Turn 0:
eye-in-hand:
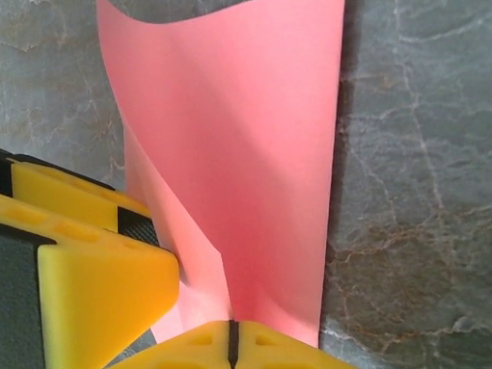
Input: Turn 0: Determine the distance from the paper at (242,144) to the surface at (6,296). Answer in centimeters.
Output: 6.7
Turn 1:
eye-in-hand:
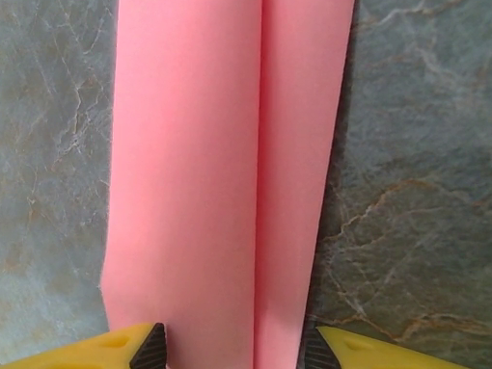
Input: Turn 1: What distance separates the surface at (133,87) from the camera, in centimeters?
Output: 9.8
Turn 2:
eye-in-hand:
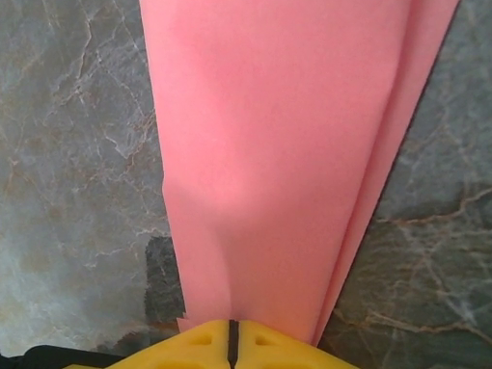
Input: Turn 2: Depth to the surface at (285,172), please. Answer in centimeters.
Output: 7.2
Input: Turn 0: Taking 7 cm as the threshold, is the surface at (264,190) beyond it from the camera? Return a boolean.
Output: true
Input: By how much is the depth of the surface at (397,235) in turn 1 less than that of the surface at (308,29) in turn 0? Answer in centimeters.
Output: 2.2
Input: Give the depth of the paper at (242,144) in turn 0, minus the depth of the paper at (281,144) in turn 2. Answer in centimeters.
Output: 3.6
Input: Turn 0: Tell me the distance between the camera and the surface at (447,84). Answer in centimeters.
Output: 7.6
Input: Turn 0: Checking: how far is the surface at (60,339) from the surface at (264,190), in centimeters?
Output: 6.1
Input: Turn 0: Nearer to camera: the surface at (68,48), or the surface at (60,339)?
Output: surface at (60,339)
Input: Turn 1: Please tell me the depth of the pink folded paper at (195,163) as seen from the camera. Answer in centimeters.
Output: 8.8
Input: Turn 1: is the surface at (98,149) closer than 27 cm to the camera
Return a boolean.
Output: true
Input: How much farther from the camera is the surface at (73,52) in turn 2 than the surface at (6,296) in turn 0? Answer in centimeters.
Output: 4.9
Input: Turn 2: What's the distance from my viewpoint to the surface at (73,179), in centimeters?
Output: 14.1
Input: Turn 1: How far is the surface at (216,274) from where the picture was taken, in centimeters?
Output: 9.1
